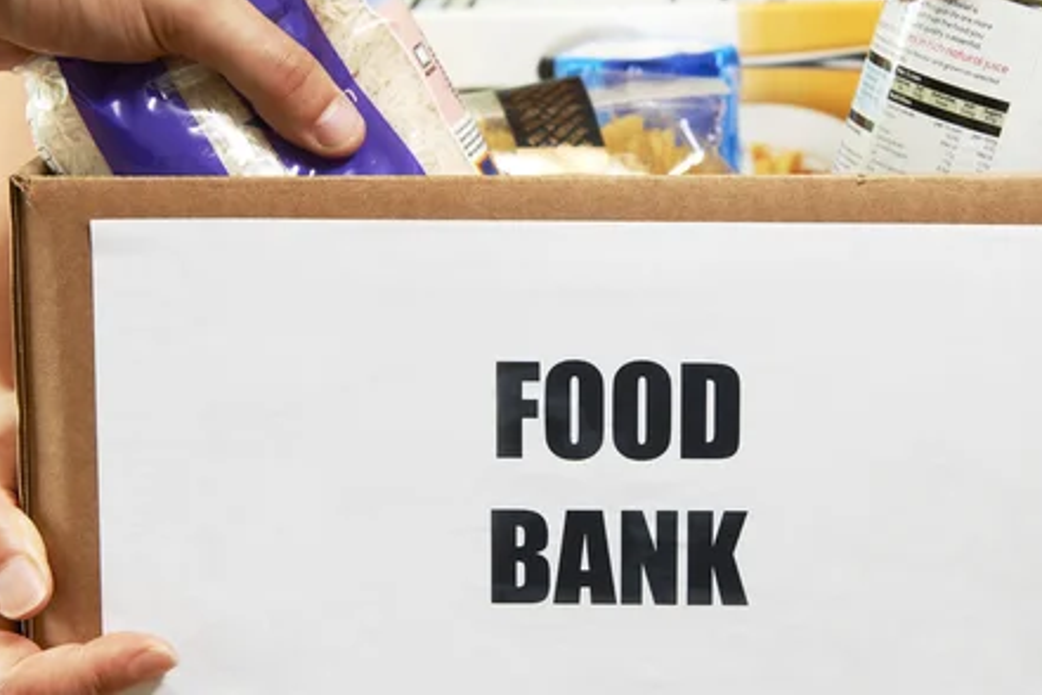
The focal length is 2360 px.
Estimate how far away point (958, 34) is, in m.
0.706
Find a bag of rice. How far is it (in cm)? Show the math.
Location: (220, 119)
Edges: (31, 114), (428, 48)
Apparent span = √((428 − 31)² + (114 − 48)²) = 402 px
Real span ≈ 11.9 cm
Distance = focal length × real span ÷ apparent span = 2360 × 11.9 ÷ 402 = 69.9 cm
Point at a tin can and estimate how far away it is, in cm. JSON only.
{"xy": [986, 81], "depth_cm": 70.2}
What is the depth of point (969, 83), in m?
0.705
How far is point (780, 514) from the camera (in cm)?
66.4
